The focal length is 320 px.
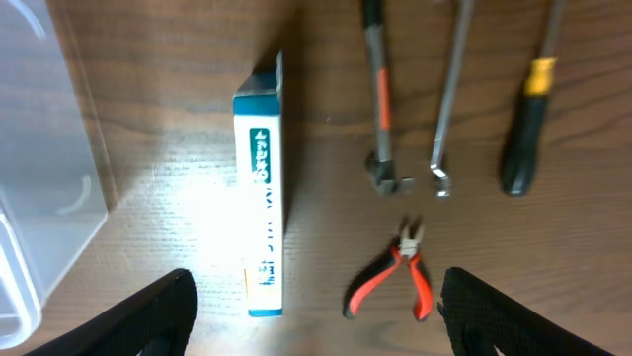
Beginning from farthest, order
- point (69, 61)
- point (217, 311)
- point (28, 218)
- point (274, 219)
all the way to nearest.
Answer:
point (217, 311) > point (28, 218) > point (69, 61) > point (274, 219)

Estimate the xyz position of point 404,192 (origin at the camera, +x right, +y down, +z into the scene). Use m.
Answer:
(0.072, 0.012, 0.252)

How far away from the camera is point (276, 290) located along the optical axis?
182 mm

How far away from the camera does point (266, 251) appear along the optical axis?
0.563 feet

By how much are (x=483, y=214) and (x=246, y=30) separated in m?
0.231

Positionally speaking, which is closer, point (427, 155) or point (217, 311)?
point (427, 155)

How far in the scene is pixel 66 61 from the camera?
0.194 m

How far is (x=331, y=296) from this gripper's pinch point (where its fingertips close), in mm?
209

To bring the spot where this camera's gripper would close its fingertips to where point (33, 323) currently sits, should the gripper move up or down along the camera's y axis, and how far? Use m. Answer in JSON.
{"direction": "down", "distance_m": 0.034}

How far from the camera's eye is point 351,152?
9.25 inches

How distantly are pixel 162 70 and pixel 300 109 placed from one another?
91 mm

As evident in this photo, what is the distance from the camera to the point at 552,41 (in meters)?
0.213

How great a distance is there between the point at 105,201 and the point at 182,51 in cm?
12.5

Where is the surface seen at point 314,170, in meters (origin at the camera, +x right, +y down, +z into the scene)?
(0.001, -0.004, 0.238)

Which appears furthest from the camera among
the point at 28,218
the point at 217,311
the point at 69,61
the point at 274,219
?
the point at 217,311

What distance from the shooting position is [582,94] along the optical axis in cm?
23.0

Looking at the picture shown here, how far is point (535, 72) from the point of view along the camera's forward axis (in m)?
0.211

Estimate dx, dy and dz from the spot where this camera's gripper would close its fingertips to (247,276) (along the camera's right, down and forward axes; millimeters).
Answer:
(-36, 20, 82)

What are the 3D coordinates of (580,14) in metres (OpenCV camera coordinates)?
(0.175, -0.106, 0.208)

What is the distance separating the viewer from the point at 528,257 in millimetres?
291

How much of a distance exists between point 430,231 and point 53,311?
1.078ft

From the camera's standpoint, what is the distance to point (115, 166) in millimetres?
225

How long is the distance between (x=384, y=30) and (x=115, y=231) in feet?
0.801

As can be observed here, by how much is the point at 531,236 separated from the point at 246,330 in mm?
272

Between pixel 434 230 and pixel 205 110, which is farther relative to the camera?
pixel 434 230

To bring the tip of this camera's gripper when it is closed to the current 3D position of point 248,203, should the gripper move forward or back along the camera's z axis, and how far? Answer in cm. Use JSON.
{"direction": "forward", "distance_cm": 6.4}

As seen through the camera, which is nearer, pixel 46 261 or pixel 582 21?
pixel 582 21
